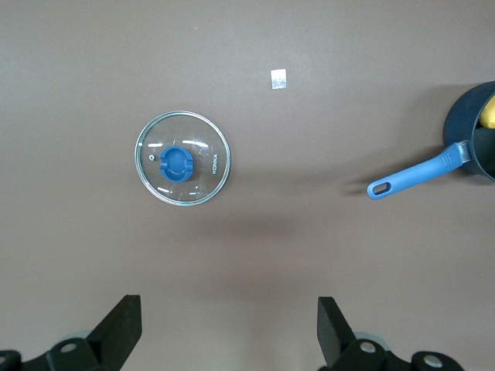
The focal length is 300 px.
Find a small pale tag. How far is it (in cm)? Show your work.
Location: (278, 79)
Edge pixels: (278, 69), (278, 89)
Size in the image = 89 − 69 = 20 px
Real size ≈ 3.3 cm
Distance from the camera = focal length × real size ÷ size in the image = 300 × 3.3 ÷ 20 = 49.5 cm
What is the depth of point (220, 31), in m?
0.492
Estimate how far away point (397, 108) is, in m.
0.517
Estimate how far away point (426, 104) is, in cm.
51.5
